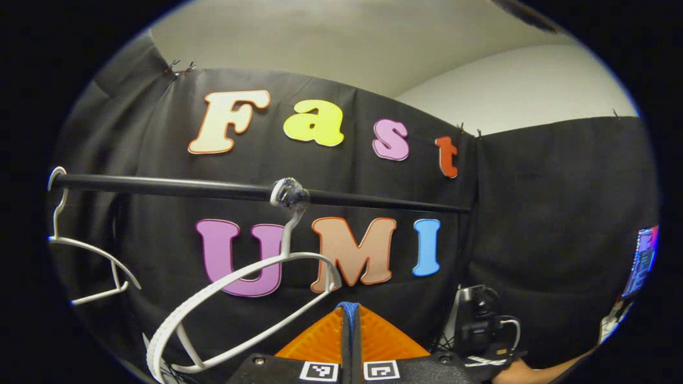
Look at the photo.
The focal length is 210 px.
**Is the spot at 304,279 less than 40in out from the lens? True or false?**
True.

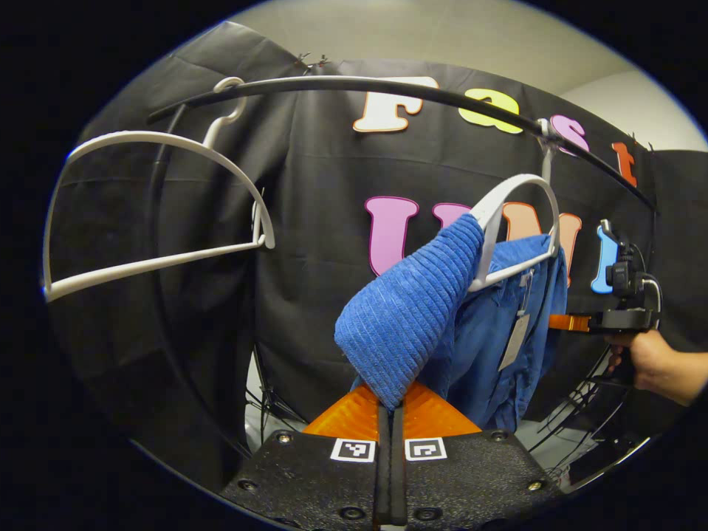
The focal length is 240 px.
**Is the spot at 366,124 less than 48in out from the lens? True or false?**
True.

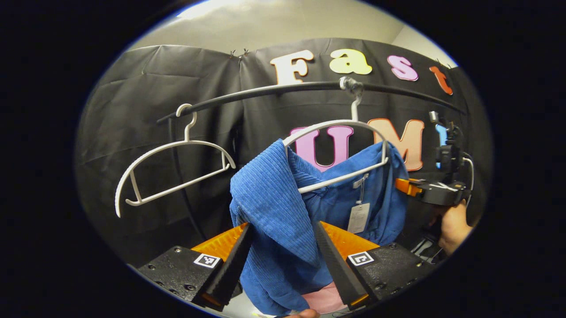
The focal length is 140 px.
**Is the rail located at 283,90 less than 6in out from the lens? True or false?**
False.

